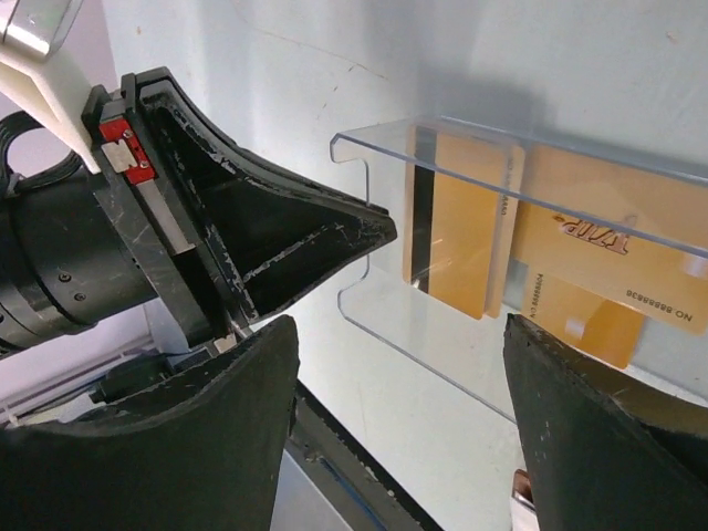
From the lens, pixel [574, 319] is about 0.209 m away.
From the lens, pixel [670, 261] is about 0.171 m away.
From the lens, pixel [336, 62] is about 0.274 m away.
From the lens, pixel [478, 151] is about 0.206 m away.
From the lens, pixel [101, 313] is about 0.192 m away.
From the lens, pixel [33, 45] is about 0.142 m away.
